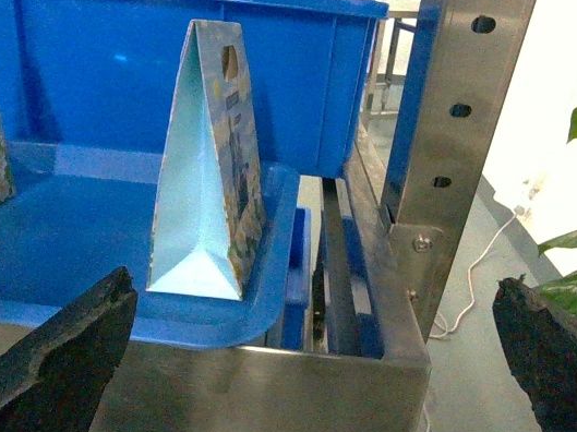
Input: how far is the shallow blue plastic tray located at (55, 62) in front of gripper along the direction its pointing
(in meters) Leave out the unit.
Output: 0.334
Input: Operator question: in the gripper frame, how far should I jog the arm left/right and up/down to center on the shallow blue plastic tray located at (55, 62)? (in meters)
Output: left 0.225, down 0.037
